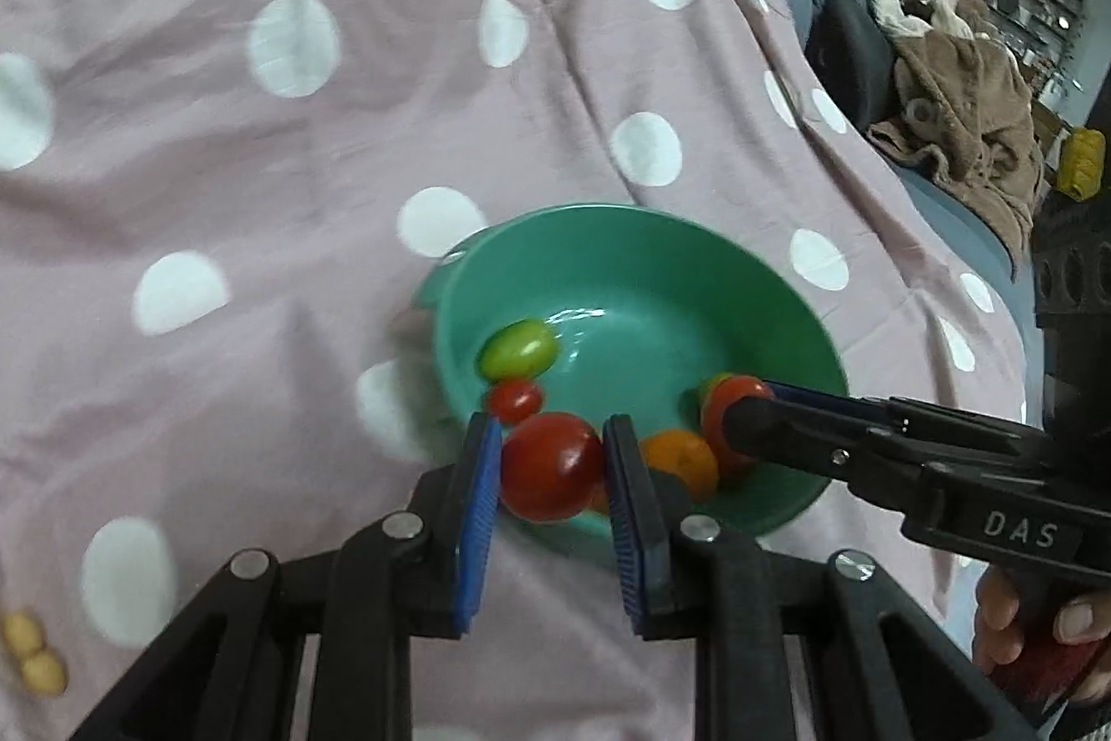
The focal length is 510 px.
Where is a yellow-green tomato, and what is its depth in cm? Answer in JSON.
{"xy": [525, 348], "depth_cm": 28.0}
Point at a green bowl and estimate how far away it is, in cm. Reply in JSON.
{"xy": [650, 300], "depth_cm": 33.5}
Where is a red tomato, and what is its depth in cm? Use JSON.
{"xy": [553, 450], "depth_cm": 11.6}
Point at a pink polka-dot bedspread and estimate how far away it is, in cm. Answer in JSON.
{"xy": [233, 59], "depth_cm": 24.5}
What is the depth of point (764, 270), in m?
0.29
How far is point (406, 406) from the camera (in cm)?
23.5
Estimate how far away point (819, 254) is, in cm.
44.6
